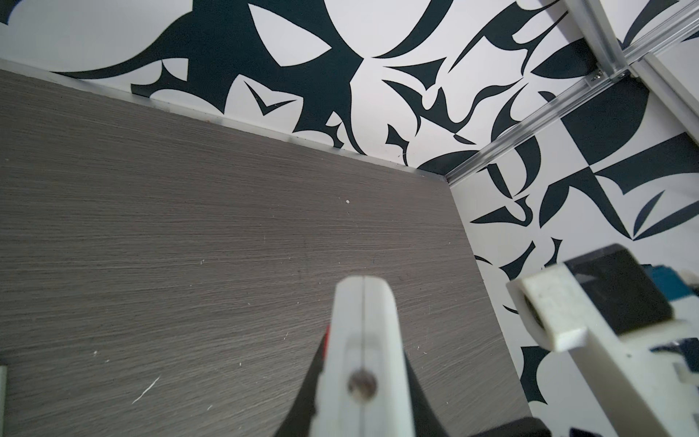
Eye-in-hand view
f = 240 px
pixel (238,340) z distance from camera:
11.6 inches
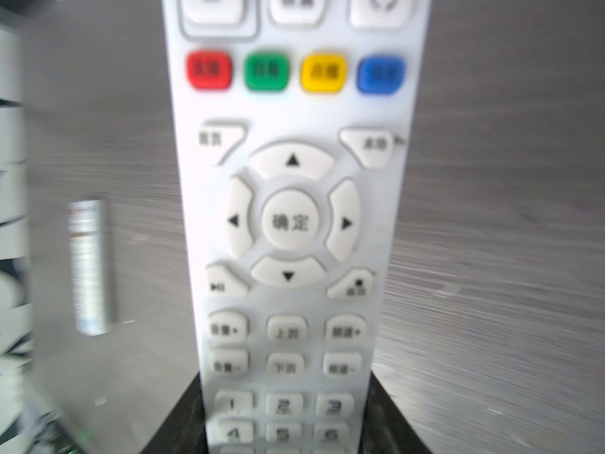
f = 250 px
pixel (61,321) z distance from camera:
17.7 inches
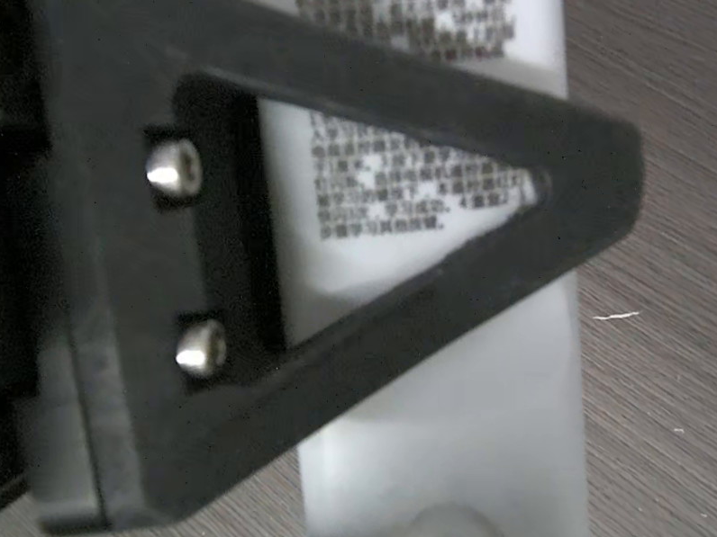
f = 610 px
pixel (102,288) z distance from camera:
2.9 inches
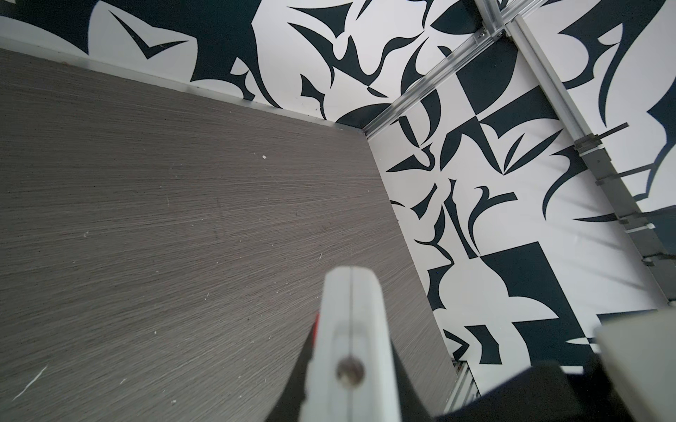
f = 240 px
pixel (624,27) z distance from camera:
17.9 inches
